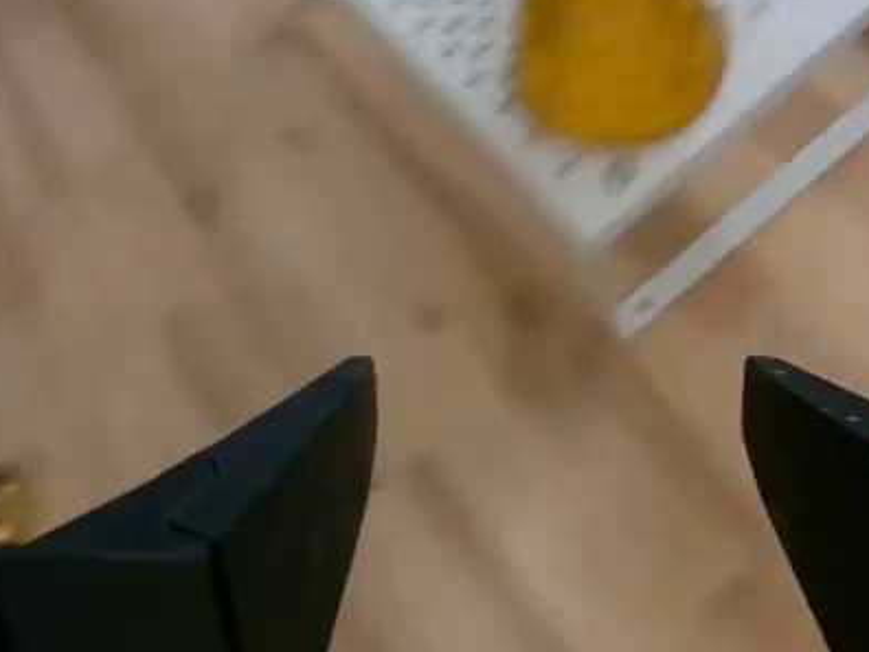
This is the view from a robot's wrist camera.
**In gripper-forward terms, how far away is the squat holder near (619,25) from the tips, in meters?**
0.107 m ahead.

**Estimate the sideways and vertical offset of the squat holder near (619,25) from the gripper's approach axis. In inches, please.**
It's 0.8 in right and 2.0 in up in the gripper's frame.

